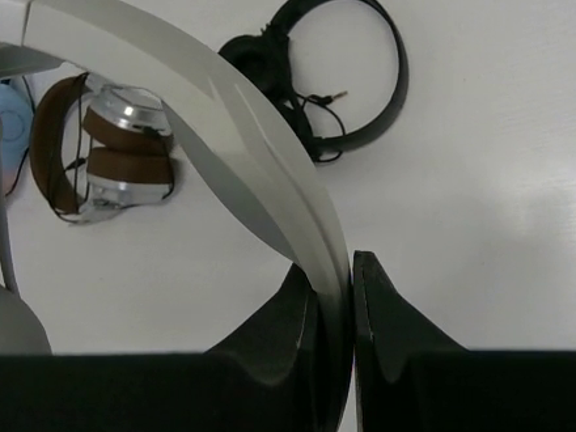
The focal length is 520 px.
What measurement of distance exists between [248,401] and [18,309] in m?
0.169

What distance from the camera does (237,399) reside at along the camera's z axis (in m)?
0.044

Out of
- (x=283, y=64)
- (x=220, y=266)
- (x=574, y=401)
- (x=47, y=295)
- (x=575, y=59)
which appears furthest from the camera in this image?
(x=47, y=295)

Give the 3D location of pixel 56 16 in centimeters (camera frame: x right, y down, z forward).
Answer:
(-4.2, -3.6, 9.5)

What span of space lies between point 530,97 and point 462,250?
133 mm

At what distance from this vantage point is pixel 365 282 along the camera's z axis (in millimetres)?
116

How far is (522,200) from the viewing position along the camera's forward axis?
1.257 feet

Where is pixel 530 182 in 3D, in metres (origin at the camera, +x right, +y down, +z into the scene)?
(0.188, -0.026, 0.381)

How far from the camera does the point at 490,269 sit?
1.293ft

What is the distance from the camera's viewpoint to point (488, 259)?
39.5 centimetres

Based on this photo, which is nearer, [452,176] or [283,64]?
[452,176]

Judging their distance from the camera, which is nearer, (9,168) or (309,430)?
(309,430)

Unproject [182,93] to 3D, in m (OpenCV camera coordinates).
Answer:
(-0.020, -0.023, 0.099)

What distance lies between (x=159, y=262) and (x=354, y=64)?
279mm

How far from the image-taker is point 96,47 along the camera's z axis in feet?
0.318

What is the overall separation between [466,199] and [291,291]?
0.326 m

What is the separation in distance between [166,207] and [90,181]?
0.252 feet

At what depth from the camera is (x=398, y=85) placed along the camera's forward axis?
408 mm

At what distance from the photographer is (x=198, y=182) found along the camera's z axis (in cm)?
52.5

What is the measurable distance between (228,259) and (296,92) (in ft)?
0.564

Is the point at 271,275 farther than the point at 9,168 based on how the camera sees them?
No

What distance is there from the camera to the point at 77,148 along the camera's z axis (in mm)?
601

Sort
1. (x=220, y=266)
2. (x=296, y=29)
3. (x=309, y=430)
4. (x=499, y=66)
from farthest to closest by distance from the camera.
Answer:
(x=220, y=266), (x=296, y=29), (x=499, y=66), (x=309, y=430)
